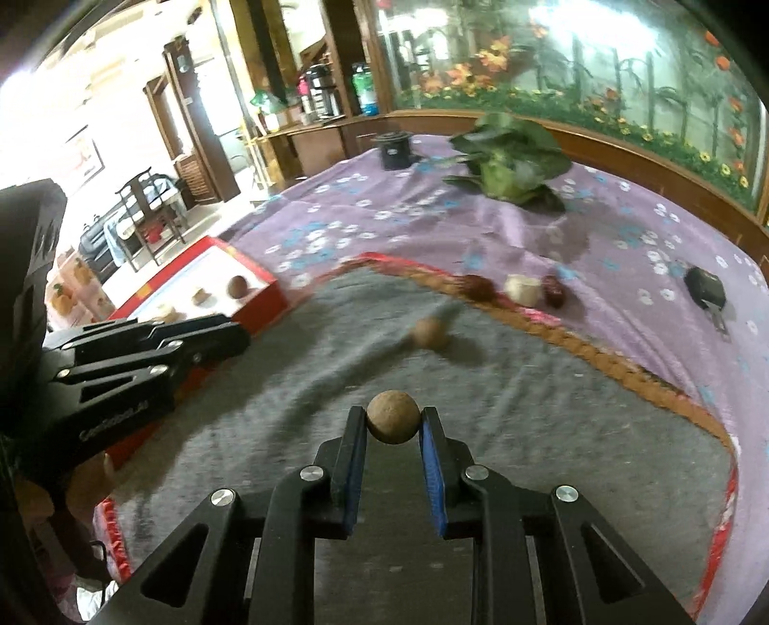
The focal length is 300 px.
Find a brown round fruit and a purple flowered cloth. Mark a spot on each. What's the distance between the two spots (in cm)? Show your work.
Brown round fruit: at (393, 413), depth ~ 10.9 cm
Purple flowered cloth: at (623, 246), depth ~ 24.6 cm
Difference in the image plane ~ 30.0 cm
Depth difference = 24.6 - 10.9 = 13.7 cm
Distance = sqrt(difference in the image plane**2 + depth difference**2) = sqrt(30.0**2 + 13.7**2) = 33.0 cm
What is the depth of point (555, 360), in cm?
17.2
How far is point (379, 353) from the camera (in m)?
0.200
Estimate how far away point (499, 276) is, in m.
0.235
